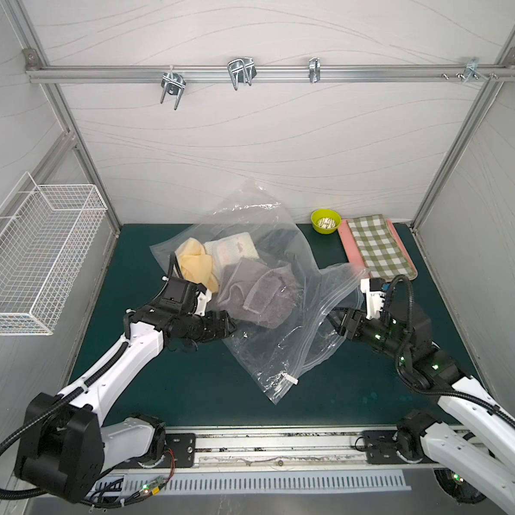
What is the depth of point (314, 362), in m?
0.848
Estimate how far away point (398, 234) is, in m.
1.197
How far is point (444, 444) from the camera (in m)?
0.607
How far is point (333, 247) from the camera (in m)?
1.196
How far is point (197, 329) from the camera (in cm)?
71.8
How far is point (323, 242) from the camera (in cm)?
120.5
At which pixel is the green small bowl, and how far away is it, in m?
(324, 221), 1.214 m
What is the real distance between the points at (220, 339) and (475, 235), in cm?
63.7
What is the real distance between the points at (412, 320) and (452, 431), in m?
0.275
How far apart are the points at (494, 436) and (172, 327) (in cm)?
54.8
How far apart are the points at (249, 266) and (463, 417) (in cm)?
63.5
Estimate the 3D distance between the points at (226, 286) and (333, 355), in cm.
36.0
